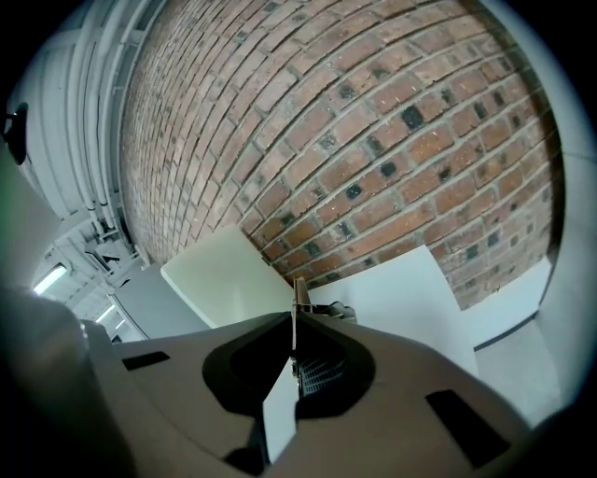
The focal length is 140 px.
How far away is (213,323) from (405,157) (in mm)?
519

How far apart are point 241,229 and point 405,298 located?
478mm

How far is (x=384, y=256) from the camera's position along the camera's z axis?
33.1 cm

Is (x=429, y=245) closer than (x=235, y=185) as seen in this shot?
Yes

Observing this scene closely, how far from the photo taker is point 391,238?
0.999ft

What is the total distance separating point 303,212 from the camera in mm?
355

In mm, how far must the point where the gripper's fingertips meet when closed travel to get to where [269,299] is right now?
304

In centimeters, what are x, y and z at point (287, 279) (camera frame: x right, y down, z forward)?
(-3.3, 13.8, 49.7)

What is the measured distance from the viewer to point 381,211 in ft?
0.938

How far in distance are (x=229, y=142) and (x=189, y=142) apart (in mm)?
202

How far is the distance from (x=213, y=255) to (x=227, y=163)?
26.3 cm

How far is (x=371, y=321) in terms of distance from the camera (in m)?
0.215

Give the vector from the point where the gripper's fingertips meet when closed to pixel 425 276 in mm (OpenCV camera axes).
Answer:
(237, 11, 91)

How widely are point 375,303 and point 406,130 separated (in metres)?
0.344

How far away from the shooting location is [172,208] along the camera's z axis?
1.890 feet

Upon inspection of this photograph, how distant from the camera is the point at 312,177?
0.306m

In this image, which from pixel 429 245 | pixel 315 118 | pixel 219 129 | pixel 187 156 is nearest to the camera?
pixel 315 118

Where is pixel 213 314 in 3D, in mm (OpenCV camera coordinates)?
(-178, 155, 256)

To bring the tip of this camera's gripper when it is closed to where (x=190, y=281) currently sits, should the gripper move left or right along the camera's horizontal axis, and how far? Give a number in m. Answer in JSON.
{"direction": "left", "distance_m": 0.217}

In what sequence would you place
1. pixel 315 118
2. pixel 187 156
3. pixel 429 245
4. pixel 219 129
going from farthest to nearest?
pixel 187 156 → pixel 219 129 → pixel 429 245 → pixel 315 118

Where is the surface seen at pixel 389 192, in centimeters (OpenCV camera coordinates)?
(19.6, -10.3, 26.1)

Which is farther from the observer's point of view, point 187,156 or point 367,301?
point 187,156

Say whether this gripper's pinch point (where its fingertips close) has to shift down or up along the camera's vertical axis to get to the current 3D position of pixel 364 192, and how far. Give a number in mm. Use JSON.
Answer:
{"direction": "up", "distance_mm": 158}

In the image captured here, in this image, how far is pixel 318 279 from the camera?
0.447 meters

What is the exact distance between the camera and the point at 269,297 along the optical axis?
0.382 m

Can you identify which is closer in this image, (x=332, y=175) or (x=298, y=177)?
(x=332, y=175)

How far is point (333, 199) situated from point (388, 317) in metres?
0.263
